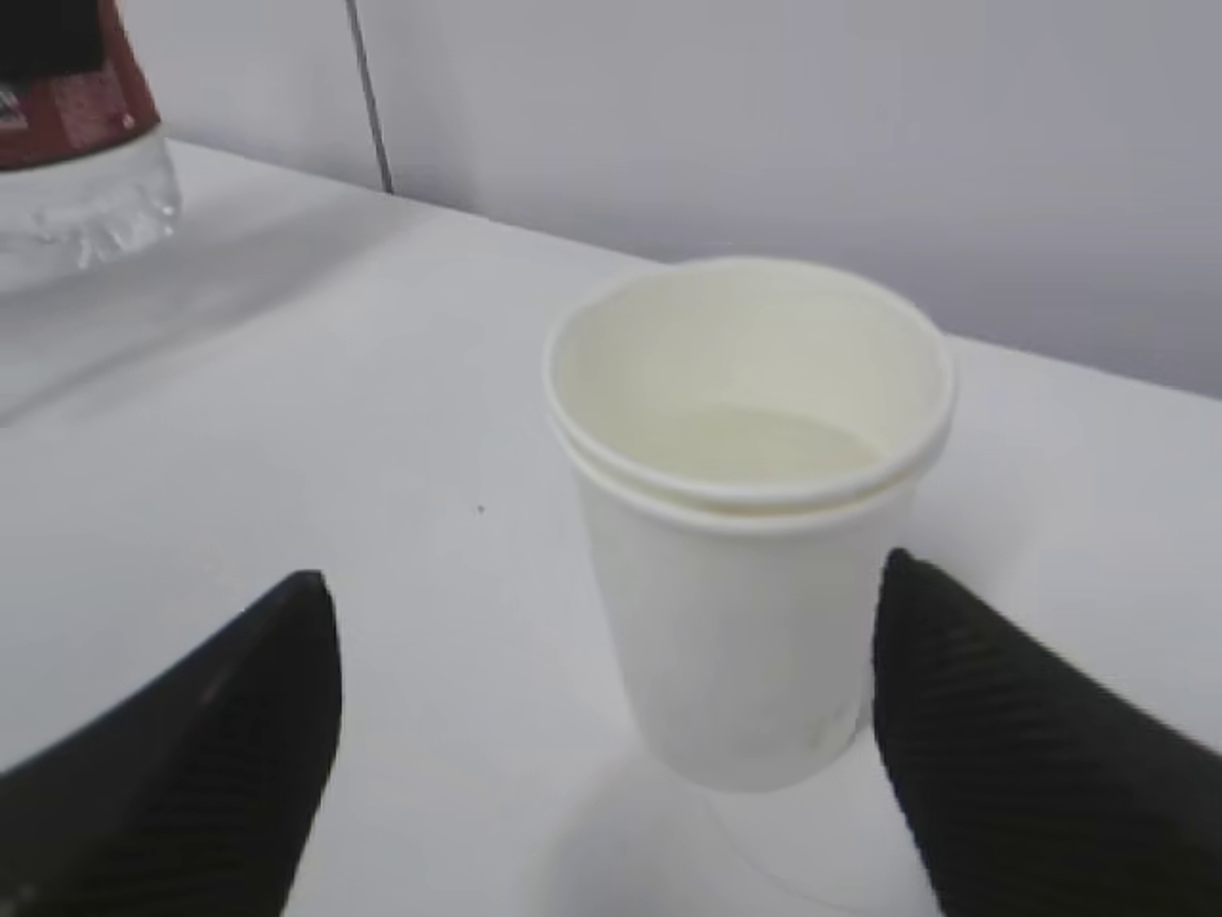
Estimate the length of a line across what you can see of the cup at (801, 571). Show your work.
Real size ≈ 10.9 cm
Edges: (716, 261), (848, 741)
Size in pixels = sqrt((848 - 716)^2 + (741 - 261)^2) = 498 px
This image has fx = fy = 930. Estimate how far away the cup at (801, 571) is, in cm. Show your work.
Distance from the camera = focal length * real size / size in pixels = 930 * 10.9 / 498 = 20.4 cm
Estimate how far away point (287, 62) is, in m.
0.509
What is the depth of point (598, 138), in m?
0.427
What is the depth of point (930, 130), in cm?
34.6
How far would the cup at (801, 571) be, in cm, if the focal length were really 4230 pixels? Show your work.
Distance from the camera = focal length * real size / size in pixels = 4230 * 10.9 / 498 = 92.6 cm
